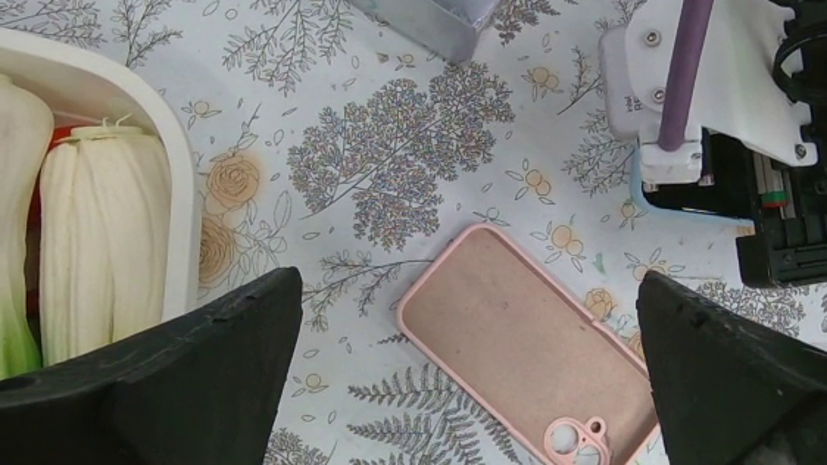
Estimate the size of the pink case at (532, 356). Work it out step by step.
Physical span ≈ 15.2 cm
Edges: (433, 265), (637, 452)
Span in pixels = sqrt((637 - 433)^2 + (452 - 265)^2) = 277 px
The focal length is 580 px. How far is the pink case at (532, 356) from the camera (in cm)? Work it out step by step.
Depth = focal length * physical span / span in pixels = 580 * 15.2 / 277 = 31.8 cm
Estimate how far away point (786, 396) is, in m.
0.078
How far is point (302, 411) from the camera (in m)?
0.300
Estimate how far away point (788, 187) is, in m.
0.217
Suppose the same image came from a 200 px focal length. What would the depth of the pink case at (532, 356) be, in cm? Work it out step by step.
Depth = focal length * physical span / span in pixels = 200 * 15.2 / 277 = 11.0 cm
